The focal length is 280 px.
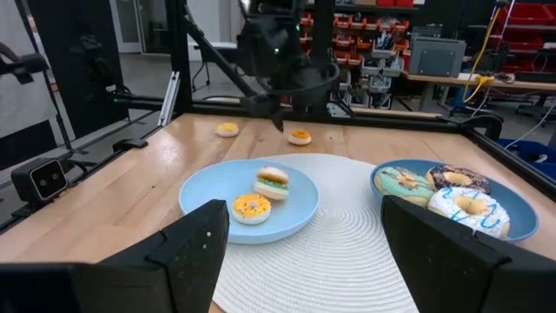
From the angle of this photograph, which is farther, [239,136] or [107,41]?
[107,41]

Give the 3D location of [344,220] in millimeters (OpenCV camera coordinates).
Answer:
(85, 80, 362)

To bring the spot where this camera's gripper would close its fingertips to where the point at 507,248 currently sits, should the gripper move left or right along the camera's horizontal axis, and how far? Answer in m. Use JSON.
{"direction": "right", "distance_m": 0.042}

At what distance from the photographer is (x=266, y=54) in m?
0.39

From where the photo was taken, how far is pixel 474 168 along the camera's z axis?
517 millimetres

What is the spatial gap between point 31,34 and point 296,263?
277.6cm

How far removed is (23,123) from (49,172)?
7.773ft

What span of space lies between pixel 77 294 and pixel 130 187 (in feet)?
1.41

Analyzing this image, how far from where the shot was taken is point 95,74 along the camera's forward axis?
763 millimetres

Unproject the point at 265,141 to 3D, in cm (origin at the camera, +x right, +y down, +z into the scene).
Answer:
(-2.8, -3.6, 60.0)

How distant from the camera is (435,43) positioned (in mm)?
1999

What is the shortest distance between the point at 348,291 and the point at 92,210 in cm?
32.9

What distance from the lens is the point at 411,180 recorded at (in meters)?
0.39

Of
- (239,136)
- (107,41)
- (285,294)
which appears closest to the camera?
(285,294)

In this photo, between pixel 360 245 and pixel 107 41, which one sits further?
pixel 107 41

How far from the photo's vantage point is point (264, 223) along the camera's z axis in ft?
1.12

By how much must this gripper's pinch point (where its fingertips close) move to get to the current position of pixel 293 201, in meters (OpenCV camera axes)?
(0.009, 0.041, 0.277)

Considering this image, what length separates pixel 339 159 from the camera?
1.734ft

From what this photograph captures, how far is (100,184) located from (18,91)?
2.33 metres

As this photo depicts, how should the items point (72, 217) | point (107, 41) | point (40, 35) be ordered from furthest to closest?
point (107, 41) → point (40, 35) → point (72, 217)

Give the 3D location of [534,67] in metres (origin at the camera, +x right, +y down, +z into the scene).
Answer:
(3.012, -1.068, 3.272)

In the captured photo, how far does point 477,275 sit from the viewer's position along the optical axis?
6.1 cm

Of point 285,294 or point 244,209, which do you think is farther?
point 244,209

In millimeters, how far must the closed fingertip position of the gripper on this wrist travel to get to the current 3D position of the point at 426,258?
45

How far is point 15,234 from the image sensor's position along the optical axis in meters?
0.32

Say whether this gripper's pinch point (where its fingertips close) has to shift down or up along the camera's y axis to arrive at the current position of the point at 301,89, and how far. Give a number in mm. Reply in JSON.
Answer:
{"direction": "up", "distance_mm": 130}

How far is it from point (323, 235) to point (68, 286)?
1.047ft
